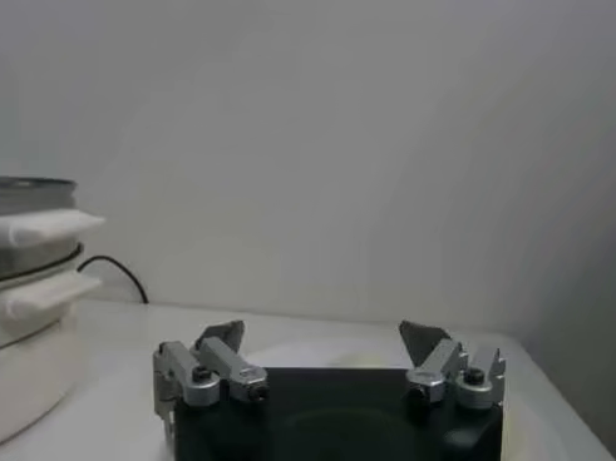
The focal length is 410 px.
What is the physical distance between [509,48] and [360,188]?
0.800 ft

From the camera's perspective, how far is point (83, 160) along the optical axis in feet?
1.980

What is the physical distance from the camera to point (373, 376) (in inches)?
6.37

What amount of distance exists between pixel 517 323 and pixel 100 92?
26.37 inches

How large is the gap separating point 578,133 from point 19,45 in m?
0.767

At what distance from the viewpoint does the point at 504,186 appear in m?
0.528

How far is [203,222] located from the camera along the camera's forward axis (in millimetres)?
593

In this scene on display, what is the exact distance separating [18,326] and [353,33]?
475mm

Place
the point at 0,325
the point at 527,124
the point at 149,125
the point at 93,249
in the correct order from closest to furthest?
the point at 0,325
the point at 527,124
the point at 149,125
the point at 93,249

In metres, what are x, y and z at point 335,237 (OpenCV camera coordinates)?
(0.038, 0.010, 0.570)

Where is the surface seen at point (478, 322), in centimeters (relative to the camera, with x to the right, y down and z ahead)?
(23.8, 12.8, 57.2)

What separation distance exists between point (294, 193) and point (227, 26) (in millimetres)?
233

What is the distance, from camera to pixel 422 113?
0.521 m

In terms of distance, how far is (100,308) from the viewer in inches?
24.14

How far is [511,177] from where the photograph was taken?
1.722ft

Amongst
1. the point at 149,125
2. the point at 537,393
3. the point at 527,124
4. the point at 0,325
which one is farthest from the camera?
the point at 149,125

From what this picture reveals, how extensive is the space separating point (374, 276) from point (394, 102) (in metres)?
0.234

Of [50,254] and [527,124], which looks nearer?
[50,254]

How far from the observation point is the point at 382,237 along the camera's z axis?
0.562 meters

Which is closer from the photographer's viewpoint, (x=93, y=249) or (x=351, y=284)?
(x=351, y=284)

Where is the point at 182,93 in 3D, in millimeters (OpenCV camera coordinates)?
(-172, -188, 559)

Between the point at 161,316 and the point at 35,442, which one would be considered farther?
the point at 161,316

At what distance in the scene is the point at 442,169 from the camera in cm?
53.3
